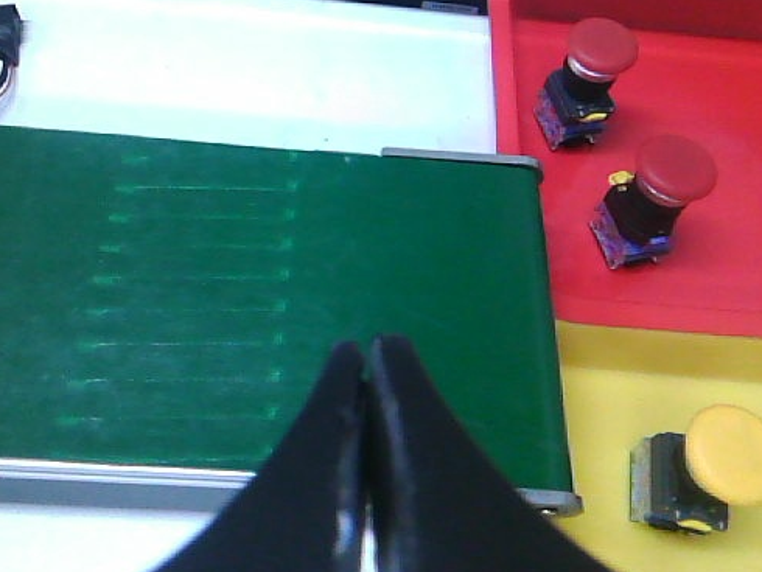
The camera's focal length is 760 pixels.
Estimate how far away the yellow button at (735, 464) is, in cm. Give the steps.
Actual size ~ 3.7 cm
Edge pixels: (735, 406), (735, 504)
Size in pixels = 504 - 406 = 98 px
Depth = focal length * actual size / size in pixels = 760 * 3.7 / 98 = 28.7 cm
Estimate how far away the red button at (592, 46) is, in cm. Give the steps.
Actual size ~ 3.6 cm
Edge pixels: (568, 46), (636, 46)
Size in pixels = 636 - 568 = 68 px
Depth = focal length * actual size / size in pixels = 760 * 3.6 / 68 = 40.2 cm
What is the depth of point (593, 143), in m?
0.466
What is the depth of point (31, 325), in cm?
30.5
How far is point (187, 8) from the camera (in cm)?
50.1
